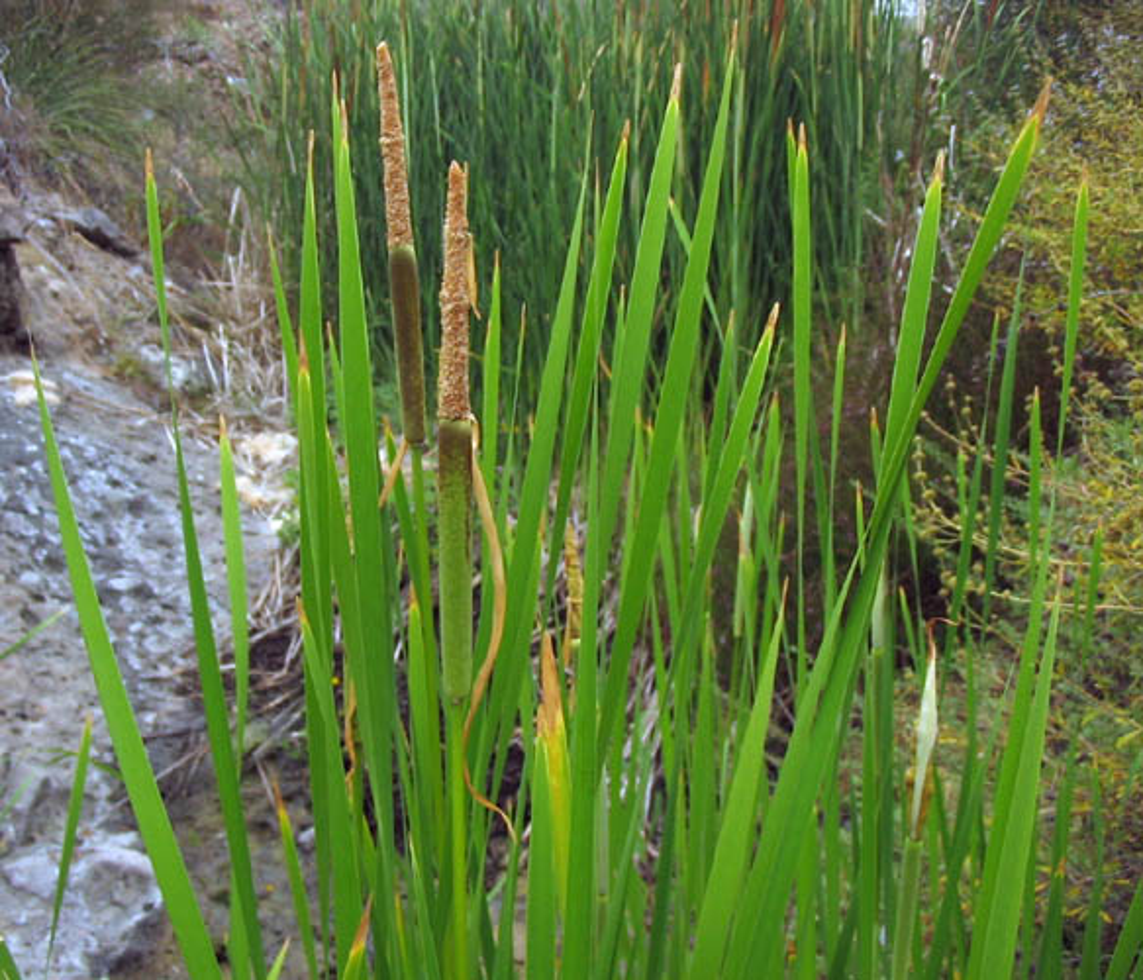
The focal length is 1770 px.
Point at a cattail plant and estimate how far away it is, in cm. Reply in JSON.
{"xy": [400, 259], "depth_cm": 129.2}
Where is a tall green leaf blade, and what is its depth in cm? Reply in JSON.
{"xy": [665, 426], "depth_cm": 135.8}
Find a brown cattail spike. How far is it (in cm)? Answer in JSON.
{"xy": [455, 304], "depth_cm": 124.8}
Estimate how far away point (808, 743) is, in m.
1.388
